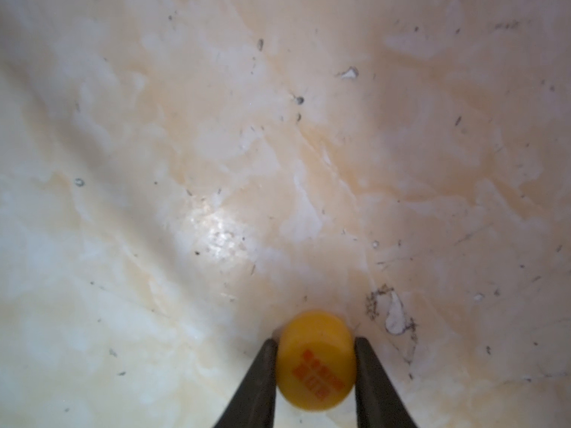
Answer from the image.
Input: need width of the yellow cap
Output: Around 26 mm across.
